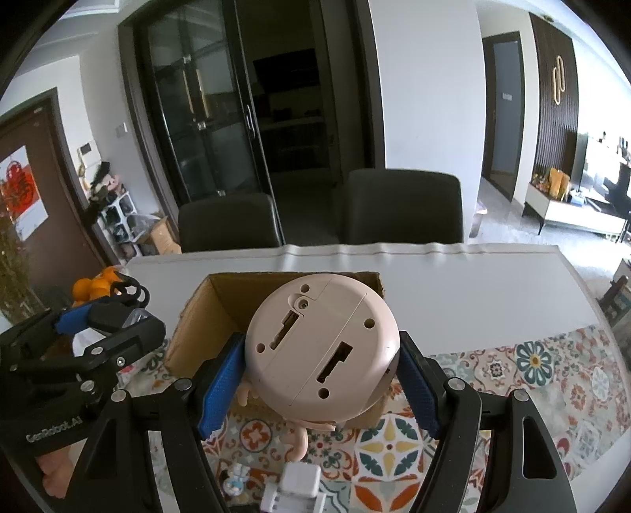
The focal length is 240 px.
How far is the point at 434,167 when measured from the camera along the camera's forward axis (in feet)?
3.860

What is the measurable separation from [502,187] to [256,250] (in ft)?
10.900

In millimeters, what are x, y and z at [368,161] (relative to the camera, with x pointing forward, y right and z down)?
(1350, 304, -668)

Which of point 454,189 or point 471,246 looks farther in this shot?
point 454,189

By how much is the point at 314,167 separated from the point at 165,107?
217.6 centimetres

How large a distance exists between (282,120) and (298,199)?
1.220 meters

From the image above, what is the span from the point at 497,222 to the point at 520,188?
634 millimetres

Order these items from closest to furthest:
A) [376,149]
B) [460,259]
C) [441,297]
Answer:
[441,297] < [460,259] < [376,149]

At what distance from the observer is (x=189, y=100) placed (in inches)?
43.32

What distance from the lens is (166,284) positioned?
1.876ft

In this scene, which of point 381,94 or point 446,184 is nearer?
point 446,184

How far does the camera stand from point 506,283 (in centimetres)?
41.6

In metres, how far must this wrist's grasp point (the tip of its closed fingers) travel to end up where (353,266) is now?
0.407

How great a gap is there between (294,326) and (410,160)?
4.425 feet

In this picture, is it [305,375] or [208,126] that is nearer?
[305,375]

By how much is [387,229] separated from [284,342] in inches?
26.58

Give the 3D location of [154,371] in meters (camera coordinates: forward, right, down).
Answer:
(0.368, -0.324, 0.196)

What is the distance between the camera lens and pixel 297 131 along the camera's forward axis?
2.736 meters

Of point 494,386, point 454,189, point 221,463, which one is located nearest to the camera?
point 221,463

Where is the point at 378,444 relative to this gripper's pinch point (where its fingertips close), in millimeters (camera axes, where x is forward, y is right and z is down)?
(124, 77, 190)

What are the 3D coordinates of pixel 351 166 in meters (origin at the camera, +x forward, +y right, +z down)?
(1.459, 0.208, -0.677)

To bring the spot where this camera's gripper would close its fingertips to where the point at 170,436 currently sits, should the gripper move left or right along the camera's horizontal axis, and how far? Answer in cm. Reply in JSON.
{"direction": "left", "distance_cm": 4.4}

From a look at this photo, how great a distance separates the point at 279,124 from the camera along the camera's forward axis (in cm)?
270.5

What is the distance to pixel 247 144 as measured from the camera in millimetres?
1311

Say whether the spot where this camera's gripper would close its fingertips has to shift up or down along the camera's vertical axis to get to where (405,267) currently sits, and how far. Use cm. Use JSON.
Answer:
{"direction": "up", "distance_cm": 4.6}

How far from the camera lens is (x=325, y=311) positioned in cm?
10.3

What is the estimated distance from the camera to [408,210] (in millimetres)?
680
